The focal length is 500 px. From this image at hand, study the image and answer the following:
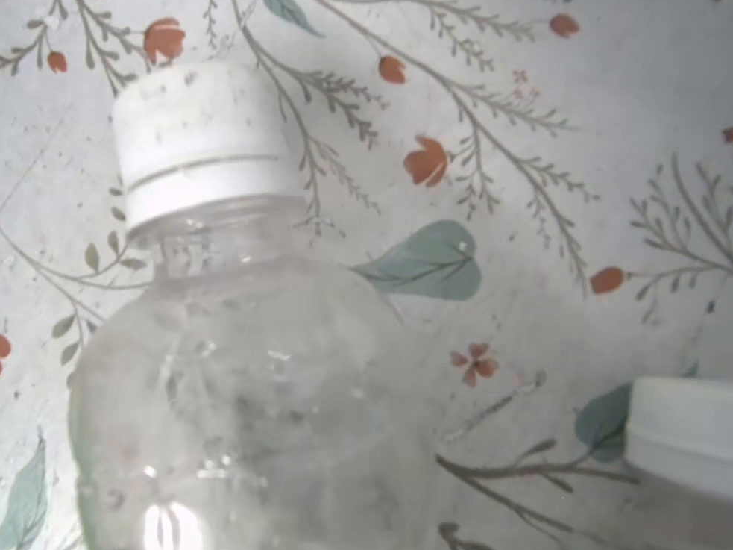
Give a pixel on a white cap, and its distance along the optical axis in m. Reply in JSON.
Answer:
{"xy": [206, 140], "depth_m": 0.079}

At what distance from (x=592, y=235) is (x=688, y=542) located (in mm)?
73

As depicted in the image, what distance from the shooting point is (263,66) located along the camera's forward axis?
134 mm

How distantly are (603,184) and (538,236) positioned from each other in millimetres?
20

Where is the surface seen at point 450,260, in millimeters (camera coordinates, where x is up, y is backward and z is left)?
(3, -133, -20)

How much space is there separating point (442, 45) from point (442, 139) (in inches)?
0.91

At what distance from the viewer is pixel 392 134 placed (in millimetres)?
134

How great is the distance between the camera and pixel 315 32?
0.14 metres

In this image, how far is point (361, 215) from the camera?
13.2 centimetres

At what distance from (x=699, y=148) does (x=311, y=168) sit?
96 mm

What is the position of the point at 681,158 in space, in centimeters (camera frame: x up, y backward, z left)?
(2.7, -13.8, -7.6)

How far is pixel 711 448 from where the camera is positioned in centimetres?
9.8

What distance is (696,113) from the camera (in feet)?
0.46

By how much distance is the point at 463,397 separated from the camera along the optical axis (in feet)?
0.43

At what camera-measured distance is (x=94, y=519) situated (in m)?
0.07
